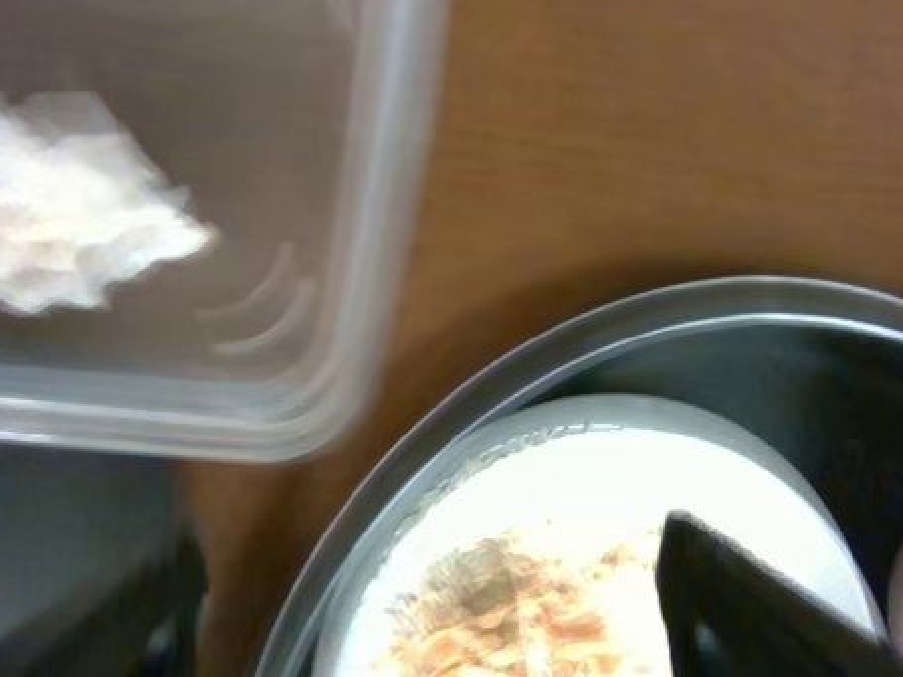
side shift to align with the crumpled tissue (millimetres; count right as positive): -122
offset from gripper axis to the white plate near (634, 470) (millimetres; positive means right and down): 65, 65
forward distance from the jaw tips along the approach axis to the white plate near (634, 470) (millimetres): 98
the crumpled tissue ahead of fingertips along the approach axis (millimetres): 127
